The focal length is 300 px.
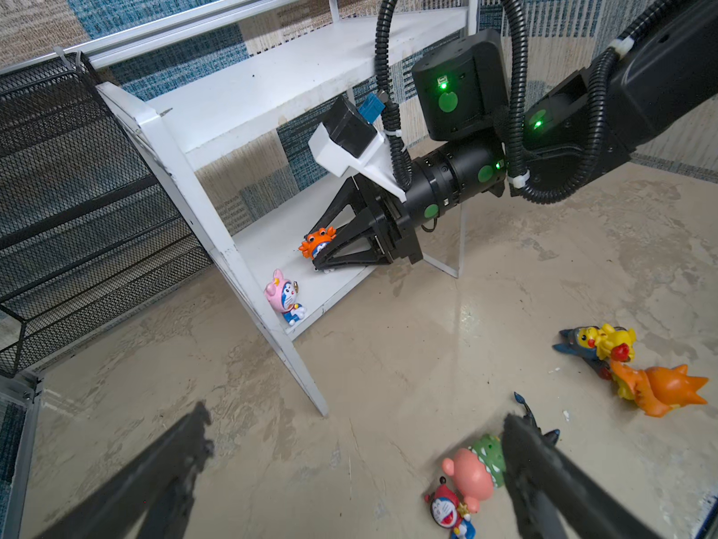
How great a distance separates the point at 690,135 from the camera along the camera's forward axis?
55.7 centimetres

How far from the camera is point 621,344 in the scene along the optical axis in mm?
327

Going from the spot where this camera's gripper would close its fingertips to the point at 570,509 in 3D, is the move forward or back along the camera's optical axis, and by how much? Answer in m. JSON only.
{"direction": "back", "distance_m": 0.028}

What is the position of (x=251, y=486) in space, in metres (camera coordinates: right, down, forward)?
(-0.127, 0.239, 0.362)

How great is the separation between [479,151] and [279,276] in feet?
0.69

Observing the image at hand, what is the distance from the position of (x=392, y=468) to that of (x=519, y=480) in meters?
0.30

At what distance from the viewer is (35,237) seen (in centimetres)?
49.1

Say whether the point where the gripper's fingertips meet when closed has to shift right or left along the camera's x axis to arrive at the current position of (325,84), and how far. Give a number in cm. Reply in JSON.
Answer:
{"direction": "left", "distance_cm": 2.2}

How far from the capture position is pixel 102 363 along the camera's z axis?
541 mm

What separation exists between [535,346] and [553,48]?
2.092ft

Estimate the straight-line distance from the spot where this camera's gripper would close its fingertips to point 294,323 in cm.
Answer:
20.4

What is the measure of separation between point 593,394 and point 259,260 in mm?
417

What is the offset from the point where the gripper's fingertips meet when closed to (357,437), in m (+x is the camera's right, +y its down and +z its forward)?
(0.000, 0.142, 0.277)

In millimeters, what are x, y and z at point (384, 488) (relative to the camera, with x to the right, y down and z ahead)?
(27, 221, 334)

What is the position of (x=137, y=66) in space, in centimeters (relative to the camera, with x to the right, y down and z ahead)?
(-35.1, -30.1, 46.1)

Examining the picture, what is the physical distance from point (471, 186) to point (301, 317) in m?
0.20

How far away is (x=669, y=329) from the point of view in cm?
38.2

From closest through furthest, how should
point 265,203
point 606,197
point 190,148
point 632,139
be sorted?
1. point 190,148
2. point 632,139
3. point 606,197
4. point 265,203

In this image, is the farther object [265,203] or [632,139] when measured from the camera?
[265,203]

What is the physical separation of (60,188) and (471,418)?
69.2cm

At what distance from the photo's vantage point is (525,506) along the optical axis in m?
0.09

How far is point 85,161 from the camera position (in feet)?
1.58

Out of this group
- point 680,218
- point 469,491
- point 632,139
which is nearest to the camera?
point 632,139

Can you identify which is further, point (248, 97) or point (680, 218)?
point (680, 218)

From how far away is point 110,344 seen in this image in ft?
1.86

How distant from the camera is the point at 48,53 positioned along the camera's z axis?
40.1 cm

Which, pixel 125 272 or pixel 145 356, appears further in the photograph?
pixel 125 272
